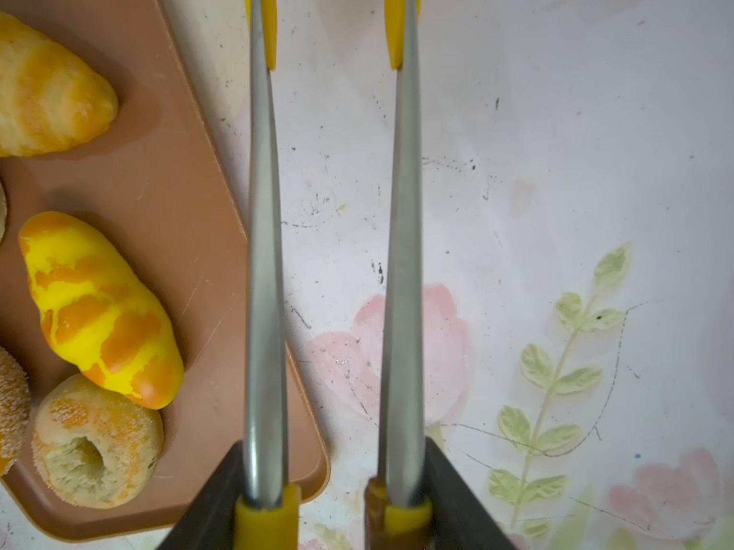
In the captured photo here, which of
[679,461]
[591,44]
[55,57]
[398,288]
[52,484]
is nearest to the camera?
[398,288]

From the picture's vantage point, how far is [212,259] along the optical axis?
0.192 metres

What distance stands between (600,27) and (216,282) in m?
0.239

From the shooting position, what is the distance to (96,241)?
173mm

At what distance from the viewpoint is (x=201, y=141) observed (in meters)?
0.172

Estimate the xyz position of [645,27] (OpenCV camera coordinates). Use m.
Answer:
(0.131, -0.110, 0.169)

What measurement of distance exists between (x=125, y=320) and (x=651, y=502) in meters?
0.371

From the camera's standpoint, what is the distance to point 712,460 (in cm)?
24.4

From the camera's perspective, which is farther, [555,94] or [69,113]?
[555,94]

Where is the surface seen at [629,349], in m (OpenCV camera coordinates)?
(0.160, 0.043, 0.219)

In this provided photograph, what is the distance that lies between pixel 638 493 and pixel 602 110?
244 mm

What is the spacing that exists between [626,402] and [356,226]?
0.675ft

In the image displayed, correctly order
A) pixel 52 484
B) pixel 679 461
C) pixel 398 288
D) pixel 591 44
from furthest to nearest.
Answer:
pixel 679 461
pixel 52 484
pixel 591 44
pixel 398 288

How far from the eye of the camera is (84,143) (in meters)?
0.169

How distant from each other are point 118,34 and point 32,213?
0.388ft

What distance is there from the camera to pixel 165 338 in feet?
0.618

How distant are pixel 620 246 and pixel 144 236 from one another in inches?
11.07

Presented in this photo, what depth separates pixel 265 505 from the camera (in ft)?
0.224

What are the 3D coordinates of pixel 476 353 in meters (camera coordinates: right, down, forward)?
(0.069, 0.047, 0.218)

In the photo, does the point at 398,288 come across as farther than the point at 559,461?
No

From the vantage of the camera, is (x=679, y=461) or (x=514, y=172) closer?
(x=514, y=172)

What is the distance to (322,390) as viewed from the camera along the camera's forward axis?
0.736 ft

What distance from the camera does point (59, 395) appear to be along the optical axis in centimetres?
18.5
